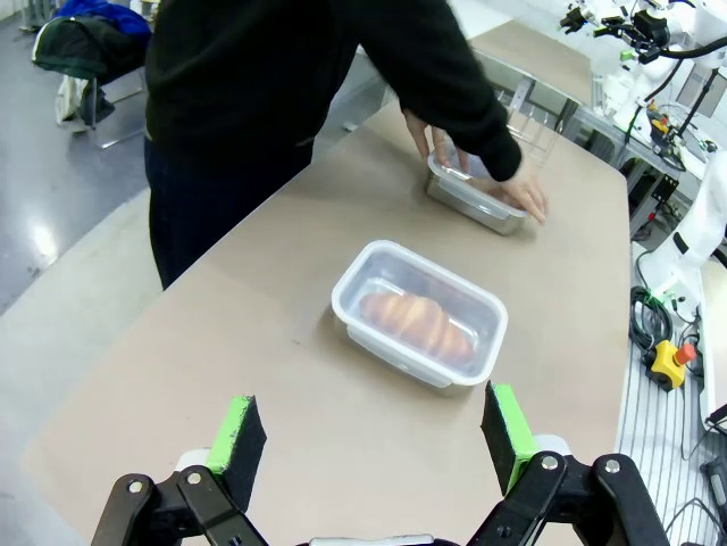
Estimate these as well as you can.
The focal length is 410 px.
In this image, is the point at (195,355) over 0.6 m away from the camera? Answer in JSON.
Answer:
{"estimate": false}
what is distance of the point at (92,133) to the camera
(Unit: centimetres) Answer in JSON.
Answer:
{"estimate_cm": 199.2}
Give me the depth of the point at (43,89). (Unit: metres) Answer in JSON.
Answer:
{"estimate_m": 2.252}
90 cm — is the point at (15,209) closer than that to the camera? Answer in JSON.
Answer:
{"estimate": false}
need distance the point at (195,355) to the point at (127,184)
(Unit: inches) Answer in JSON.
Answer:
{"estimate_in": 69.7}
